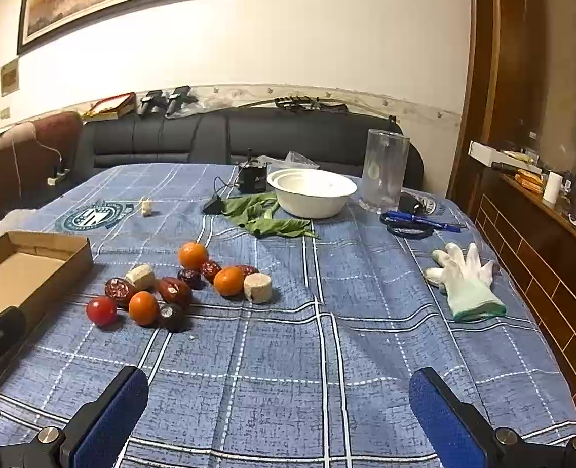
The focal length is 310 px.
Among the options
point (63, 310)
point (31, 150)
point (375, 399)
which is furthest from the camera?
point (31, 150)

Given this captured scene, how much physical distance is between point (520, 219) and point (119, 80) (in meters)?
2.024

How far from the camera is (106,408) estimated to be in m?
0.067

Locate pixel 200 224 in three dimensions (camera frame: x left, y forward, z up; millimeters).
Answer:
(131, 460, 17)

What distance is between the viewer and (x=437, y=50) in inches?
50.08

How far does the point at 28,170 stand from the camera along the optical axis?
1.231m

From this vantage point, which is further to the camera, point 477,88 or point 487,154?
point 477,88

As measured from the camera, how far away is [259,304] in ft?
1.007

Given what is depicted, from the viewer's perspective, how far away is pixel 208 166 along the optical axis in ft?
2.413

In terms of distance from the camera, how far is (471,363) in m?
0.232

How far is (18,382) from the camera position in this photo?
0.560ft

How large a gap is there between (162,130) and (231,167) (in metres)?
0.861

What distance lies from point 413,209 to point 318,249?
24.3 cm

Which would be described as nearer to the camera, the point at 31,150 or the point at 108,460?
the point at 108,460

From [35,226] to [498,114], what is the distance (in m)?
1.395

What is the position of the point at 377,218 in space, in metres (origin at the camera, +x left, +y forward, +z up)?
(-0.156, 0.530, 0.029)

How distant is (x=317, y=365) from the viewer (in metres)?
0.239
